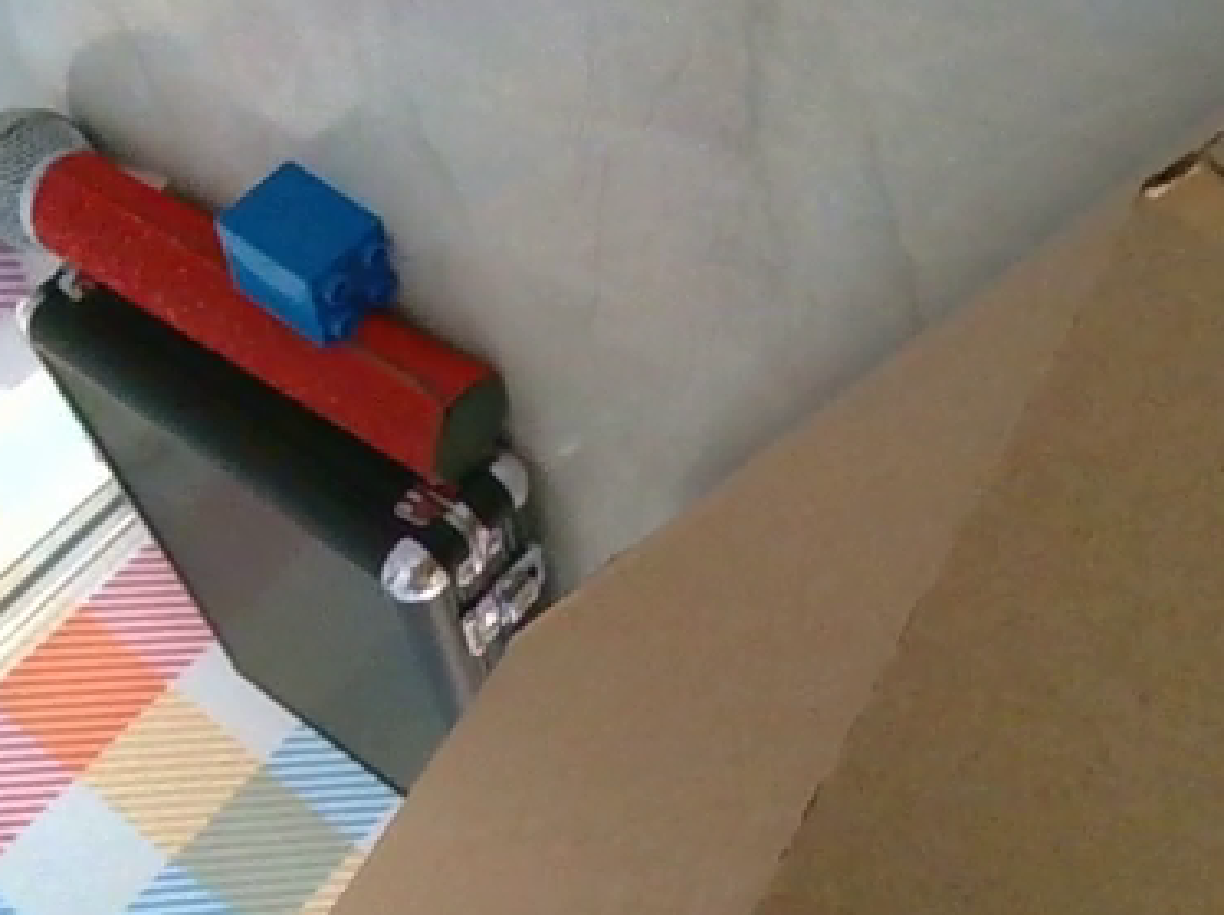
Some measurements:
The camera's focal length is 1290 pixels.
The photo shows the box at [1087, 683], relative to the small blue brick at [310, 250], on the right.
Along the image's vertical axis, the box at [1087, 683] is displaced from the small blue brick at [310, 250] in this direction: down.
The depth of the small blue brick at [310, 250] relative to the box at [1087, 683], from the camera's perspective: farther.
